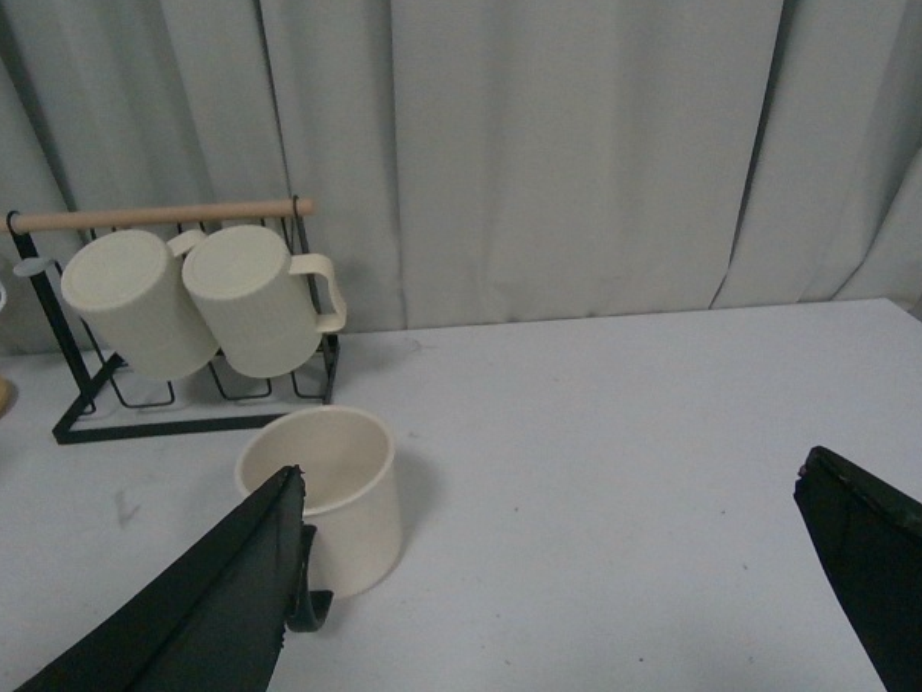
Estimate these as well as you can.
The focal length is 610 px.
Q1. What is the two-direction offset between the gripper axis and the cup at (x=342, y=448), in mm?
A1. Left by 101 mm, then down by 209 mm

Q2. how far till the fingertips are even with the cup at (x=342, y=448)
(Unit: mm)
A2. 247 mm

